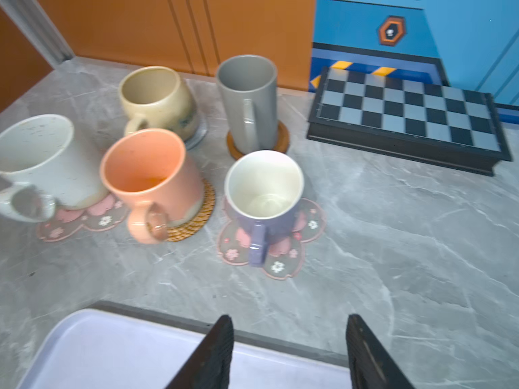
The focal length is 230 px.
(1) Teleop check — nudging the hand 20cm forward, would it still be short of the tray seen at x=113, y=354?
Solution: no
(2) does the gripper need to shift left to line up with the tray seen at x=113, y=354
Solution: yes
